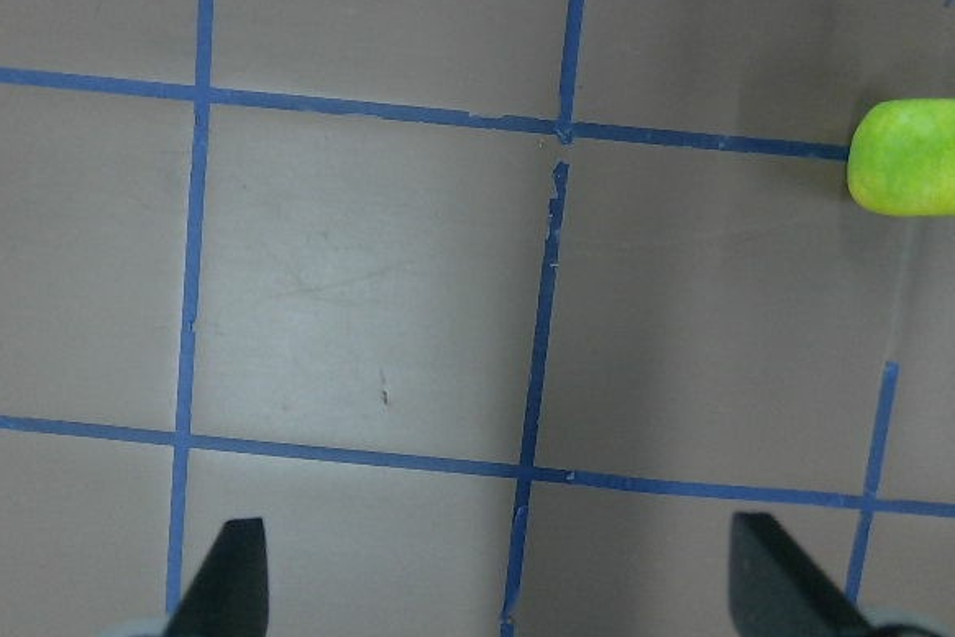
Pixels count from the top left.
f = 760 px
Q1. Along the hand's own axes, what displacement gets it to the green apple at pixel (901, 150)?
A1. Right: 0.253 meters, then up: 0.088 meters, then forward: 0.288 meters.

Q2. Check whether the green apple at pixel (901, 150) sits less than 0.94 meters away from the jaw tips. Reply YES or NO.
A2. YES.

